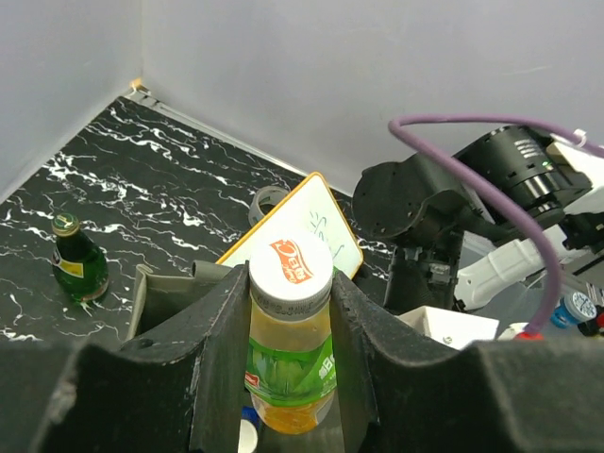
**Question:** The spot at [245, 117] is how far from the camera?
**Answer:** 34.0 inches.

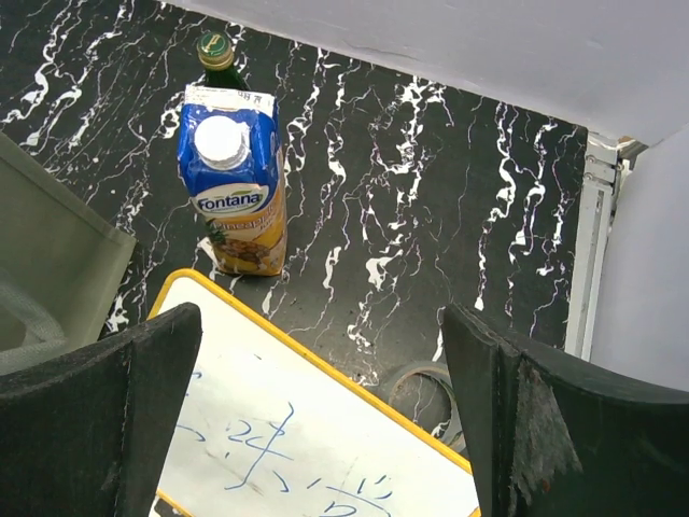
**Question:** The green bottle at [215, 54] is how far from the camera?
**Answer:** 13.5 inches.

